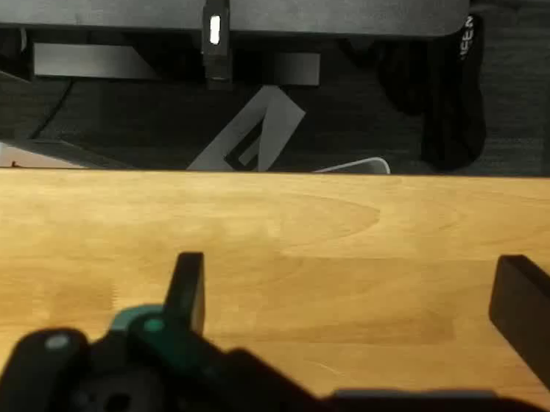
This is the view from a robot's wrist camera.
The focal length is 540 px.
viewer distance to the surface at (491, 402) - 9.7 cm
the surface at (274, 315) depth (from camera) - 46.7 cm
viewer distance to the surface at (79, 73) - 111.5 cm
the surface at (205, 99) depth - 116.9 cm
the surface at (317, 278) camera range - 46.6 cm
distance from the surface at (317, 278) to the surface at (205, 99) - 78.4 cm
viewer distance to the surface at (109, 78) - 112.1 cm
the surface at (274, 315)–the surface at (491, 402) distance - 37.7 cm
